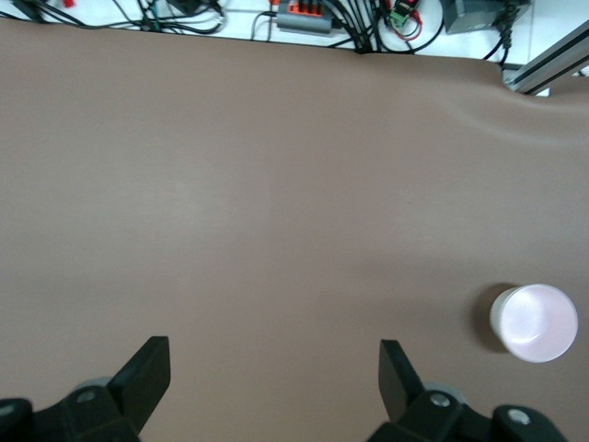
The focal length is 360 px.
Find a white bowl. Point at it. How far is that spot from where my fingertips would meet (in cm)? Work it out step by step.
Where the fingertips would meet: pixel (274, 359), depth ~ 16.4 cm
White bowl: pixel (535, 321), depth ~ 58.9 cm
Ahead = object depth - fingertip depth = 58.9 - 16.4 = 42.5 cm
Right of the fingertips ~ 40.7 cm
Down from the fingertips ~ 9.9 cm
Straight-line distance = sqrt(ahead**2 + right**2 + down**2) = sqrt(42.5**2 + 40.7**2 + 9.9**2) = 59.7 cm
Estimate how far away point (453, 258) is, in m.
0.604
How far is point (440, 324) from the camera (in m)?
0.601
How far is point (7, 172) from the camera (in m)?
0.611
